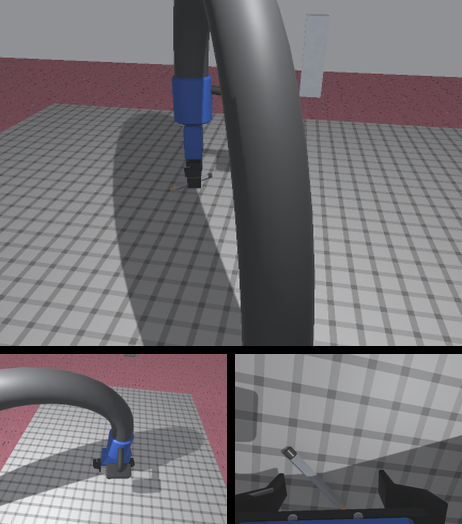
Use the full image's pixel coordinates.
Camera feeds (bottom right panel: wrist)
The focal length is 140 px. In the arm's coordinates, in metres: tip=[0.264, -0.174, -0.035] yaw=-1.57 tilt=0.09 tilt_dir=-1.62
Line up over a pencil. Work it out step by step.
Pencil: pixel (313, 477)
Spot straight below the gripper: (331, 471)
Offset right in the image ≈ -0.017 m
Offset up in the image ≈ -0.001 m
Image right, in the arm's axes = (cos(yaw), sin(yaw)) = (cos(-1.57), sin(-1.57)) = (0.001, -1.000)
Image up, in the arm's axes = (-sin(yaw), cos(yaw)) = (1.000, 0.001)
Move = offset right · image right + offset up · image up = -0.017 · (0.001, -1.000) + (-0.001) · (1.000, 0.001) = (-0.001, 0.017) m
New position = tip + move = (0.264, -0.174) + (-0.001, 0.017) = (0.263, -0.157) m
Length of the move = √((-0.001)² + 0.017²) = 0.017 m
Lined up already (within 0.02 m)? 0.017 < 0.02, so yes
